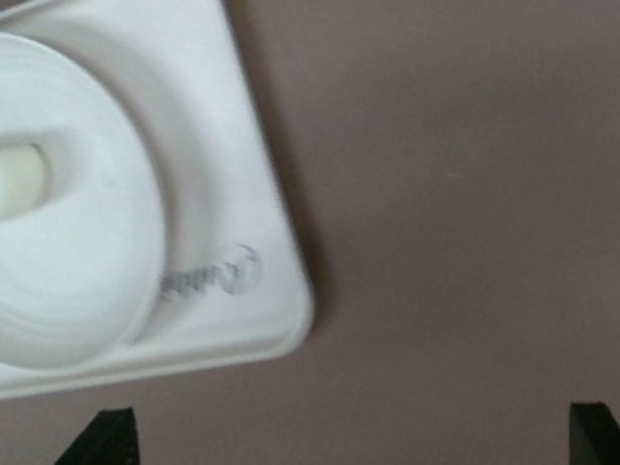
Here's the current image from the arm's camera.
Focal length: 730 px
So how far away from us is the spot at x=420, y=360 in this picture (cm)? Number only.
Answer: 39.2
Depth estimate for the spot at x=275, y=93, please. I need it in cm. Number only.
Answer: 37.6
What's the distance to the spot at x=127, y=110 from the camera position (cm)? Number only.
Answer: 40.9
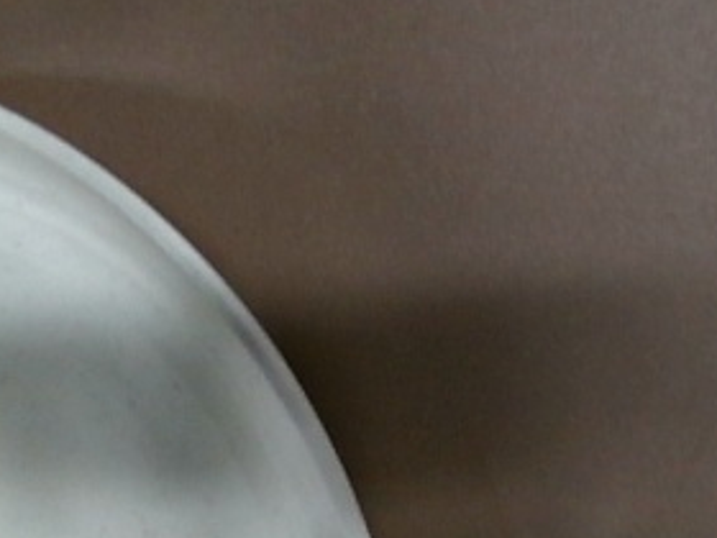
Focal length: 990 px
So how far away from us is the spot at x=88, y=239 in this picture (cm)? Number only.
Answer: 16.3
Depth estimate for the spot at x=85, y=29, please. I need it in cm. Number only.
Answer: 16.7
What's the distance to the spot at x=636, y=67 from the camera position (cm)? Number only.
Answer: 14.2
